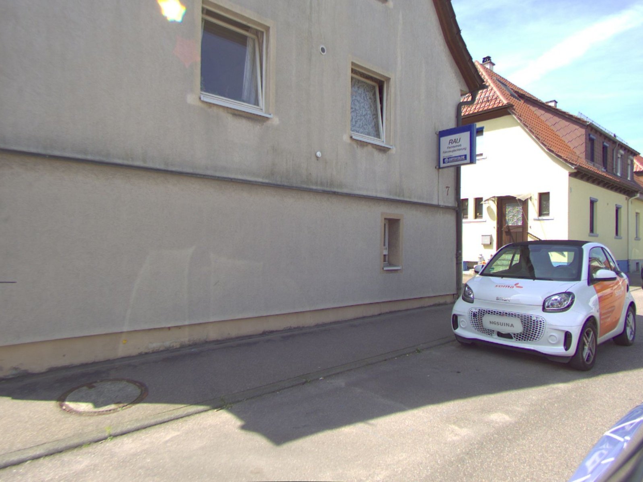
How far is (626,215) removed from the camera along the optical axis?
18878mm

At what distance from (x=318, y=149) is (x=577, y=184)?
12265 mm

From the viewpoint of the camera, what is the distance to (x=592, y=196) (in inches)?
620

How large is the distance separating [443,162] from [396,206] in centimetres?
179

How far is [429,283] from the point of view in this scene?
28.1 feet

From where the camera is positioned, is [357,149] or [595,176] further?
[595,176]

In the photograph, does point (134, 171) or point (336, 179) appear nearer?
point (134, 171)

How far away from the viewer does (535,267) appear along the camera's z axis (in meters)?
6.98

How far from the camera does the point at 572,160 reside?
1410 cm

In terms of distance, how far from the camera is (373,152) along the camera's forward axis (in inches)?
294

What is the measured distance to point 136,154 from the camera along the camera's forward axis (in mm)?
4642

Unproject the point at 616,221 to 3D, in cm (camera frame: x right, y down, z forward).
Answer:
(1269, -82, 1799)

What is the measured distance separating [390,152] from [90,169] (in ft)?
17.5

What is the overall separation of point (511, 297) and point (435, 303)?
356 cm

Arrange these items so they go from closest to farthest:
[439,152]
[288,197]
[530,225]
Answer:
[288,197]
[439,152]
[530,225]

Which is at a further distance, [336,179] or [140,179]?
[336,179]

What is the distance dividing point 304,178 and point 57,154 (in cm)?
341

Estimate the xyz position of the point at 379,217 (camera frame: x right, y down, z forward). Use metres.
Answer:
(1.08, -0.43, 7.51)

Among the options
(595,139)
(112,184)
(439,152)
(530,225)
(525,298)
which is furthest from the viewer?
(595,139)

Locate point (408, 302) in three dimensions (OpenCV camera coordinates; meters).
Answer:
(1.75, 1.19, 8.19)

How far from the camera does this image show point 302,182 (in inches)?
250

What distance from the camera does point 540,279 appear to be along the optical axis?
5400 mm

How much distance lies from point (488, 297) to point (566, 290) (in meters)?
0.88
